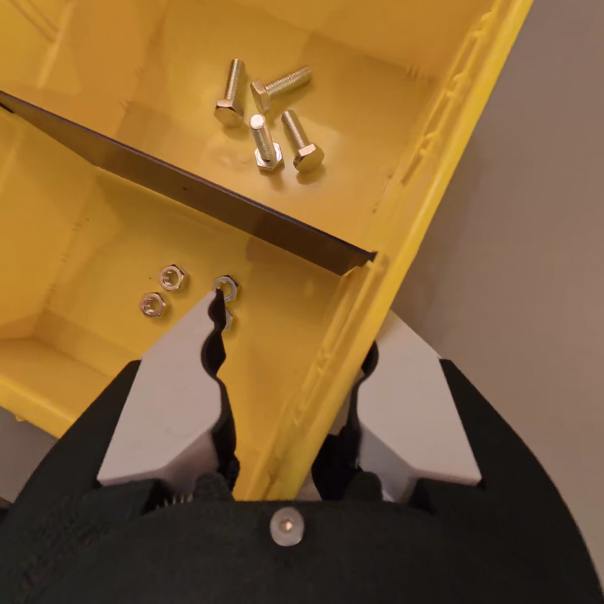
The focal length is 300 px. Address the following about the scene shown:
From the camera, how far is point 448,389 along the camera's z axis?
0.081 meters

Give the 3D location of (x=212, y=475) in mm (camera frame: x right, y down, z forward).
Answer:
(-18, 35, 57)

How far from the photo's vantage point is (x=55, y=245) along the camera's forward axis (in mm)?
196

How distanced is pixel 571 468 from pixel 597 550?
4.9 centimetres

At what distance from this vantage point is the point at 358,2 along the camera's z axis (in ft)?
0.577

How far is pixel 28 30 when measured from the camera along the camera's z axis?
147mm

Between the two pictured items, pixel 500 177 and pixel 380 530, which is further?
pixel 500 177

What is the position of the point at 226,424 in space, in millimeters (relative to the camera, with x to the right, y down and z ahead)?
(-19, 30, 70)

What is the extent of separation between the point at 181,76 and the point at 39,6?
0.245 ft

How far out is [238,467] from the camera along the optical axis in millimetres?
184

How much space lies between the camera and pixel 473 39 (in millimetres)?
126

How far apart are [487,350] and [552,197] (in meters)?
0.098

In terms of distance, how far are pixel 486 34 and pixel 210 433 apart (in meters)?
0.154

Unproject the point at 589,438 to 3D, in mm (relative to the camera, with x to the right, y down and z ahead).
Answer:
(168, 81, 178)

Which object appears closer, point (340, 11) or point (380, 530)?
point (380, 530)

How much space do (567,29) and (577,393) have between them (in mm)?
214

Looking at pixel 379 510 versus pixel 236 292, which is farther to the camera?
pixel 236 292

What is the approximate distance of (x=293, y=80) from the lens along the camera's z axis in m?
0.192

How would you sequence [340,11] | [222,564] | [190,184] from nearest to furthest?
[222,564] < [190,184] < [340,11]

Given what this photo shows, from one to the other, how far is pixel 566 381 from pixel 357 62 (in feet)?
0.764

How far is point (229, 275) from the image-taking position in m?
0.194

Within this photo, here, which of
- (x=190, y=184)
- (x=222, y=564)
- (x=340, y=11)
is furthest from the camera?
(x=340, y=11)

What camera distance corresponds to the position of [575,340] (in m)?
0.182
